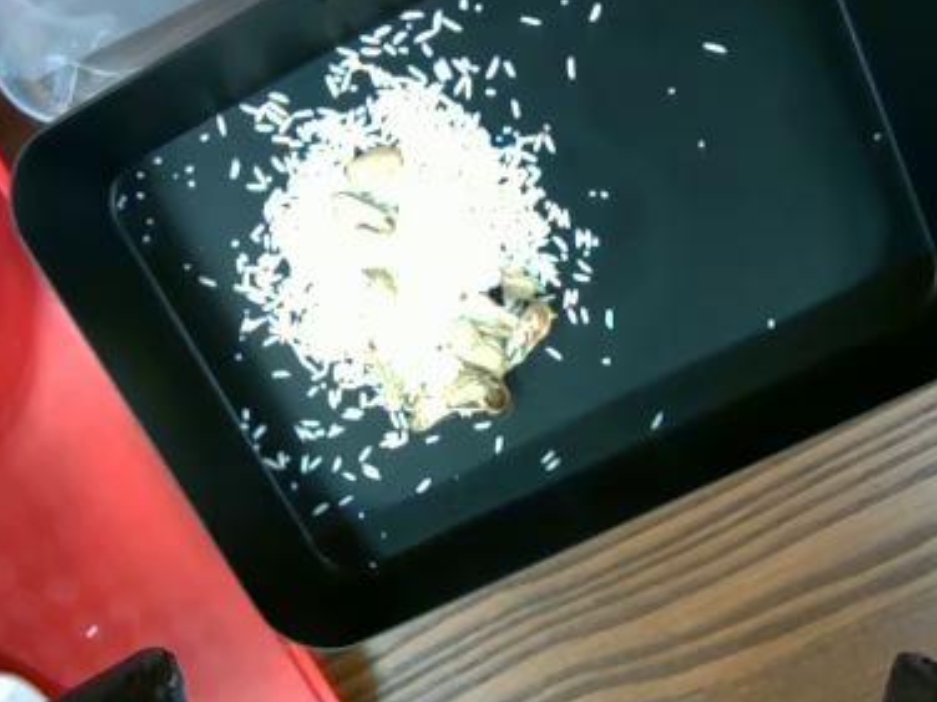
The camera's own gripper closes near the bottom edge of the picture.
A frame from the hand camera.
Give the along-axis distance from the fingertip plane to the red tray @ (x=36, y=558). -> About 7.0 inches, forward only.
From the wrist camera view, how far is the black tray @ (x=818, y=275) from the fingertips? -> I estimate 8.7 inches.
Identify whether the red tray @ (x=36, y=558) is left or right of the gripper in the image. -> Should be left.
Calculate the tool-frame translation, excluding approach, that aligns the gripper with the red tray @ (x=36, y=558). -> Go 7.4 inches to the left and 4.4 inches down.
